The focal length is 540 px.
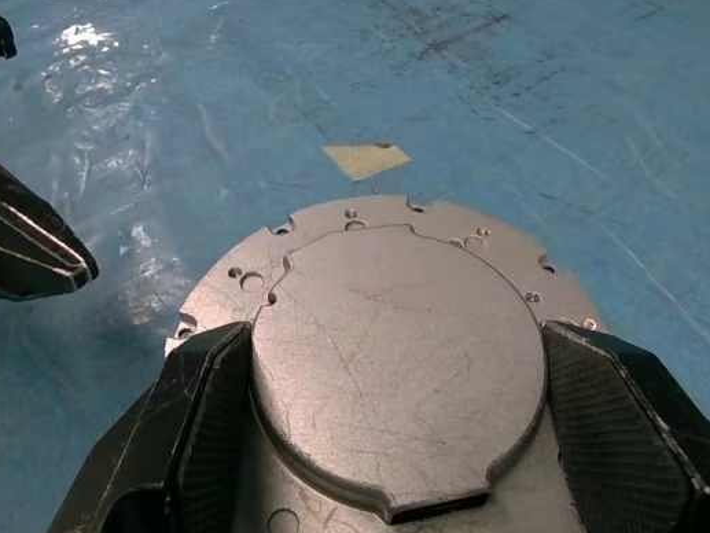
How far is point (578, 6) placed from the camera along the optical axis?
0.274 metres

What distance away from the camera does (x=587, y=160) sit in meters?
0.197

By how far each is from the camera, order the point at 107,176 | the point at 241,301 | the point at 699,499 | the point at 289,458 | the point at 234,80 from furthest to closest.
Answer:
the point at 234,80 → the point at 107,176 → the point at 241,301 → the point at 289,458 → the point at 699,499

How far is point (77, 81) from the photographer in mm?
292

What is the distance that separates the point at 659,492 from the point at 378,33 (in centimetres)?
26.3

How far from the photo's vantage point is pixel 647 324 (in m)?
0.150

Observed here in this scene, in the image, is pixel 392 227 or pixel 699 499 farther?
pixel 392 227

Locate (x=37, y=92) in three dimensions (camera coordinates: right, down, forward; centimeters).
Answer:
(-17.4, -9.5, 29.0)

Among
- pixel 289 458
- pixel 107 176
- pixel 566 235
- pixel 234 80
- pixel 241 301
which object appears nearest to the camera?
pixel 289 458

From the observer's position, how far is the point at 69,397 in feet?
0.514

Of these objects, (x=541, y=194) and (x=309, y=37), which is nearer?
(x=541, y=194)

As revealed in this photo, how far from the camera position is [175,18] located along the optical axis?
1.086 ft

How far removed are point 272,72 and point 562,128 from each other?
0.141 m

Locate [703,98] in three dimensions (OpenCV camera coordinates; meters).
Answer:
(0.132, -0.064, 0.212)

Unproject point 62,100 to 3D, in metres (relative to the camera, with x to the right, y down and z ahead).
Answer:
(-0.154, -0.087, 0.280)

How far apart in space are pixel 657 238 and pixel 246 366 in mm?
137

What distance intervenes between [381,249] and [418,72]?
0.165 meters

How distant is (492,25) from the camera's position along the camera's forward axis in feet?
0.895

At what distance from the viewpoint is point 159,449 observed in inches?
2.54

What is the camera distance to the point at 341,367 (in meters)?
0.093

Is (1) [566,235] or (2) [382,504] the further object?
(1) [566,235]

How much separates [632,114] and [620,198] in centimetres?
4.9

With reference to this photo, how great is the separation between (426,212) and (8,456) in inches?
5.24
